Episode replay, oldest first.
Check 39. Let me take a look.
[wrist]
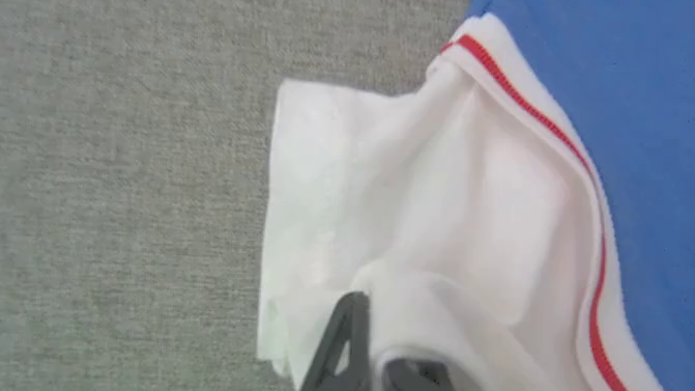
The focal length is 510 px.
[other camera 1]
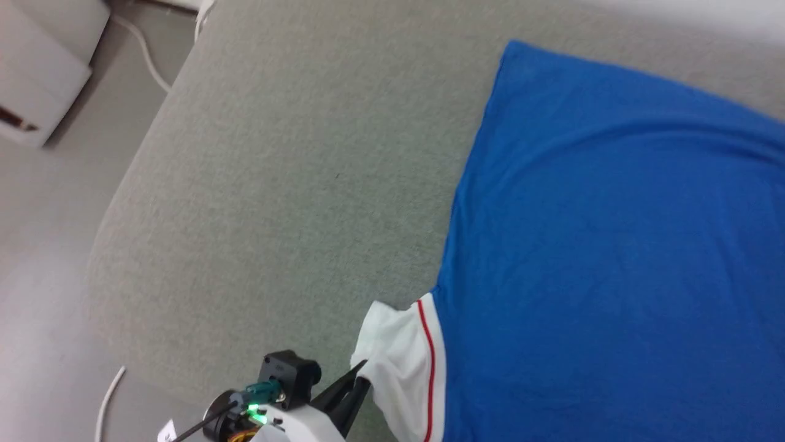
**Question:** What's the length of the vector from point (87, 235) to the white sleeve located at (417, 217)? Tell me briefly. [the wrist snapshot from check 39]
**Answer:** Looks like 8 cm.

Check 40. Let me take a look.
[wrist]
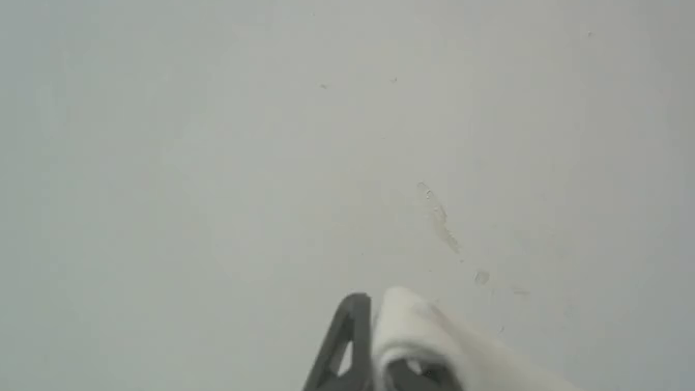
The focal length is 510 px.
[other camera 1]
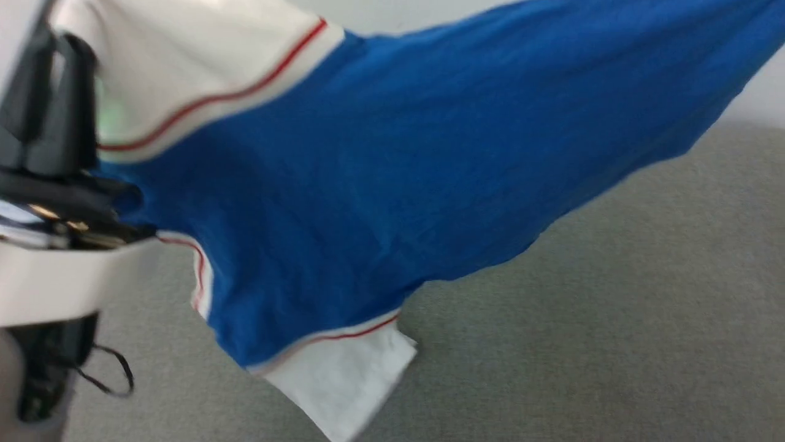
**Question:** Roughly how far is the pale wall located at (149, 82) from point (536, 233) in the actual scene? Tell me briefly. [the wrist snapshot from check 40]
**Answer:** Roughly 43 cm in a straight line.

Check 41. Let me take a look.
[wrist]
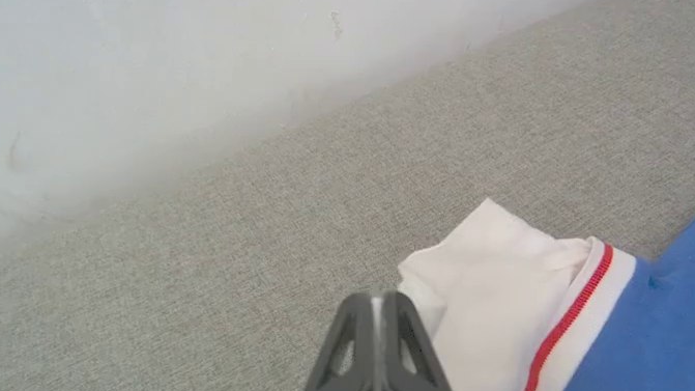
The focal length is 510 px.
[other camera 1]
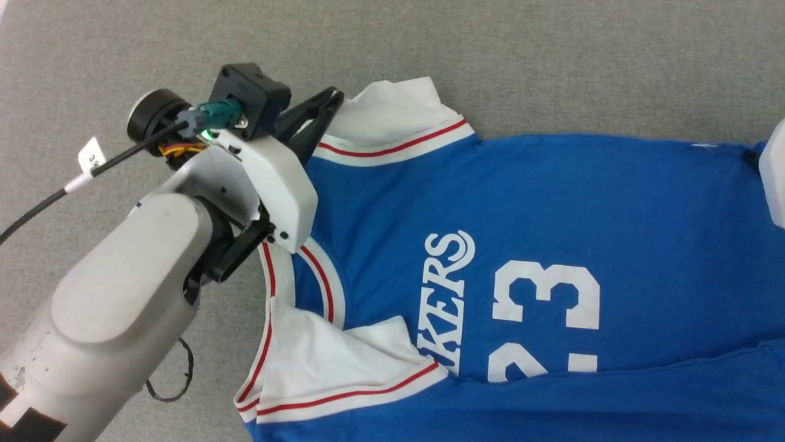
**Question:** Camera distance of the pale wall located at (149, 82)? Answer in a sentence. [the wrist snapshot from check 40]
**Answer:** It's roughly 54 cm from the lens.

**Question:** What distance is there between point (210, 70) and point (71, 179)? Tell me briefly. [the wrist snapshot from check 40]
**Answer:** Around 17 cm.

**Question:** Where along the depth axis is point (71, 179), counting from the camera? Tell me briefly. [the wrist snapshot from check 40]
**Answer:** Looks like 52 cm.

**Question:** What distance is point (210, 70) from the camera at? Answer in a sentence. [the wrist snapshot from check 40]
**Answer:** Its depth is about 55 cm.

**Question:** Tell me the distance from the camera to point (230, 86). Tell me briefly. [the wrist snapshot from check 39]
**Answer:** Close to 13 cm.

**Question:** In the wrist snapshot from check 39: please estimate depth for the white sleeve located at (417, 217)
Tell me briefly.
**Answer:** Estimated at 12 cm.

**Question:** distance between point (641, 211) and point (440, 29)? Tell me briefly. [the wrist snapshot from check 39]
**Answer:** Around 8 cm.

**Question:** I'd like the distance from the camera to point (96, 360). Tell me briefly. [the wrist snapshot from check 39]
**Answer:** Estimated at 12 cm.

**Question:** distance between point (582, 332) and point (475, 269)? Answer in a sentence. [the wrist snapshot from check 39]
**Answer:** They're about 3 cm apart.

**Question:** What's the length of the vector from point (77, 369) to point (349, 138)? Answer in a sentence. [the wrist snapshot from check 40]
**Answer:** My estimate is 34 cm.

